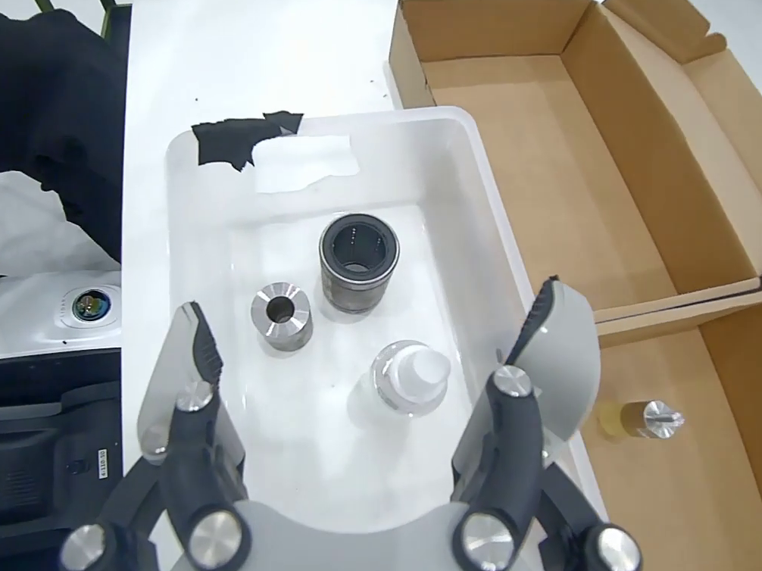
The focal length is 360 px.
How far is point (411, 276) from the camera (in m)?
0.302
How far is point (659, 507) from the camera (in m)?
0.252
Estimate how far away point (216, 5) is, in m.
0.394
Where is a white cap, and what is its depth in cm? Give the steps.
Position in the image: (419, 372)
Edge pixels: (391, 360), (444, 387)
Apparent size = sqrt((444 - 391)^2 + (387 - 360)^2) = 59 px
Physical size ≈ 2.5 cm
Depth = focal length * physical size / apparent size = 360 * 2.5 / 59 = 15.3 cm
